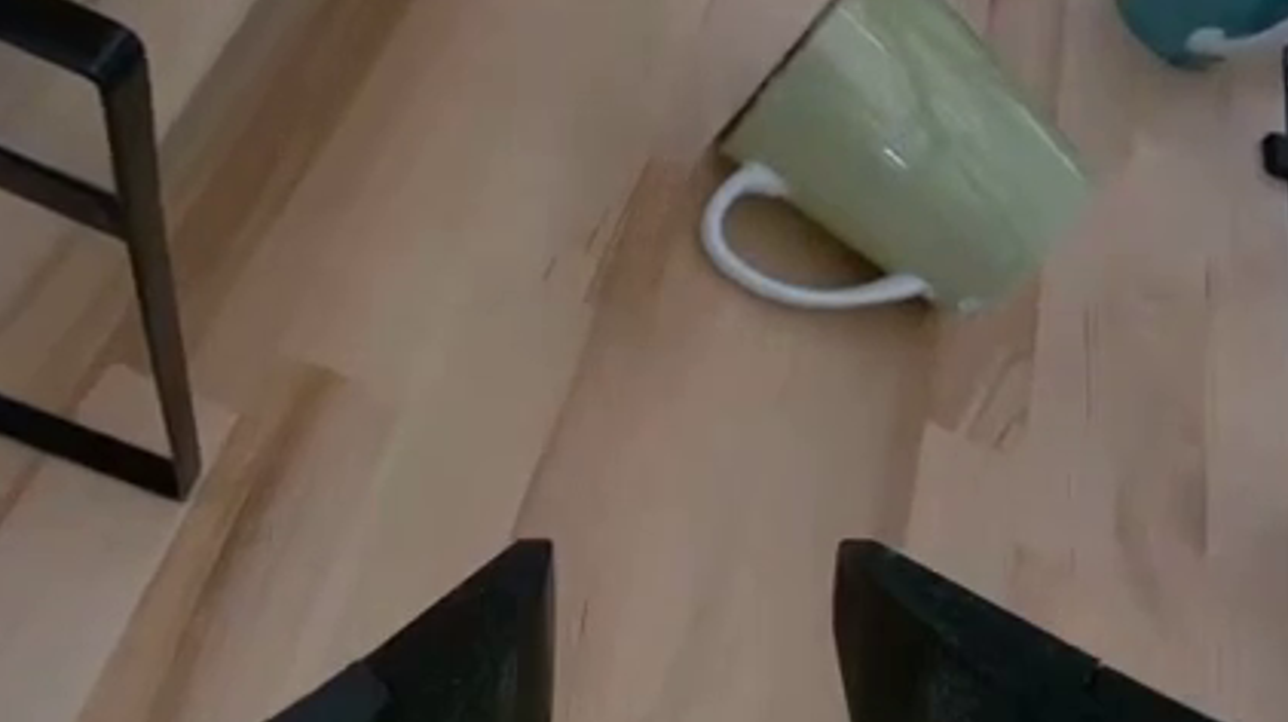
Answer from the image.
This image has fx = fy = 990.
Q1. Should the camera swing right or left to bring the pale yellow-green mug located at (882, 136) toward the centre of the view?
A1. Right

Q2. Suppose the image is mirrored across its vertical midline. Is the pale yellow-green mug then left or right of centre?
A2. Left

